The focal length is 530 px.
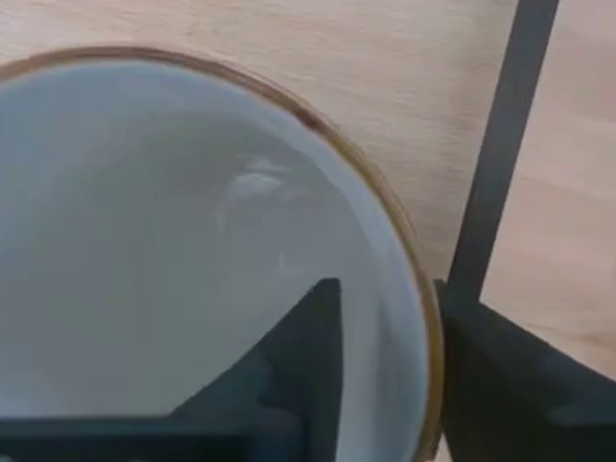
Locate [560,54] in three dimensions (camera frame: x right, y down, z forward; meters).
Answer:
(0.154, -0.108, 0.310)

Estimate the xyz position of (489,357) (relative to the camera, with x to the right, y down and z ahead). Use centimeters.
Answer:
(2.6, 1.8, 7.5)

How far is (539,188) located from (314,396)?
299 mm

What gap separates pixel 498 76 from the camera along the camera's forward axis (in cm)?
32.0

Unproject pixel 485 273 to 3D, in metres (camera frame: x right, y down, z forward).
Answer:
(0.116, 0.028, 0.336)

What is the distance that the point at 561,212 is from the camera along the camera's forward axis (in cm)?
32.8

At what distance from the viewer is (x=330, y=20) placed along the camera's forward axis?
12.76 inches

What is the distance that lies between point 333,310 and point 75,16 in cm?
32.3

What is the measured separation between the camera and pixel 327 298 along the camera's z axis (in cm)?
9.5

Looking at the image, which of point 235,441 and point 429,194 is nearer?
point 235,441

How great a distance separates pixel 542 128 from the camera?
319 mm

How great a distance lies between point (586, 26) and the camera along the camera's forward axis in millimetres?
307

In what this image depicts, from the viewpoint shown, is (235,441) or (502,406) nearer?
(235,441)

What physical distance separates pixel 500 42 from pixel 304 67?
4.81 inches

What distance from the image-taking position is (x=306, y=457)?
63mm

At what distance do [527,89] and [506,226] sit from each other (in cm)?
8.7

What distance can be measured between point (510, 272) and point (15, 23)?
354 millimetres

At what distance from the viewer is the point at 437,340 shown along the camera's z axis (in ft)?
0.297

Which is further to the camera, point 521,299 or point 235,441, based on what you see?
point 521,299

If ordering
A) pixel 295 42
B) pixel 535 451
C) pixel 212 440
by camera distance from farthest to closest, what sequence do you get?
pixel 295 42 > pixel 535 451 > pixel 212 440

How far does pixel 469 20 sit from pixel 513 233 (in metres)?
0.137

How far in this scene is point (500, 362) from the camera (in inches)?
2.81

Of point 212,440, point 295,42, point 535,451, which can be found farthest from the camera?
point 295,42
